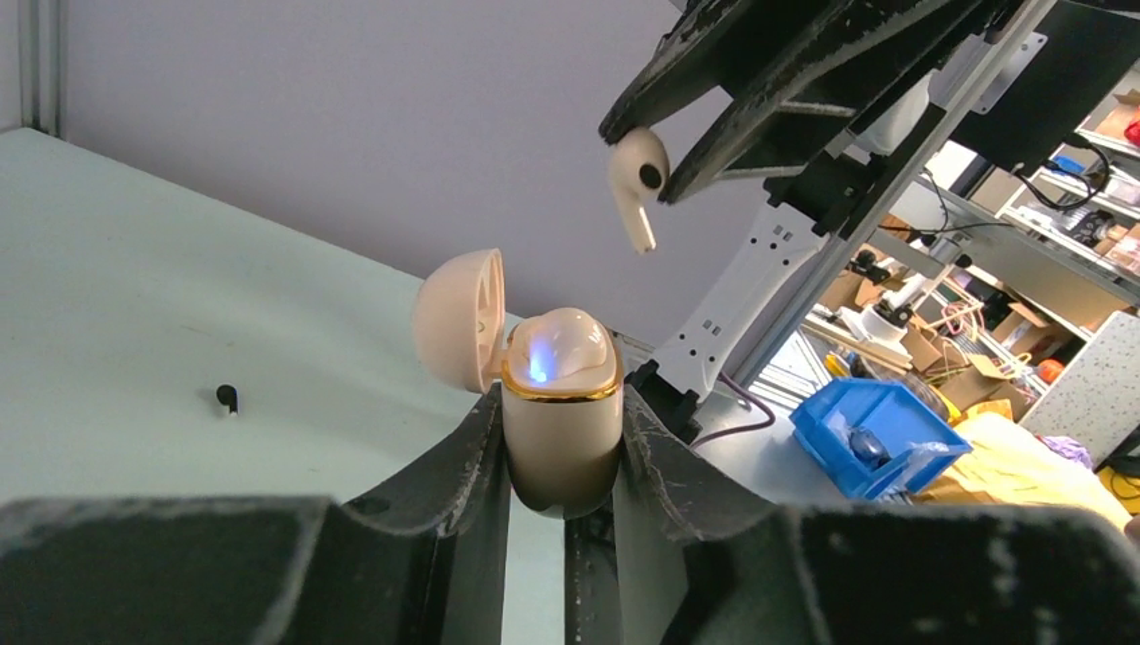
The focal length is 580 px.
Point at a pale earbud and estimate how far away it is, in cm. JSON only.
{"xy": [639, 161], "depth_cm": 13.5}
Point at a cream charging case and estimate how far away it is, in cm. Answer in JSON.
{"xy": [555, 363], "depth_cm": 10.0}
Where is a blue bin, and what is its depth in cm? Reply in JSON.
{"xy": [873, 406], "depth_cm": 97.5}
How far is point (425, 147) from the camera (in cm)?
75.7
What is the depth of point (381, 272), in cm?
76.8
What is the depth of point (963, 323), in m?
4.012
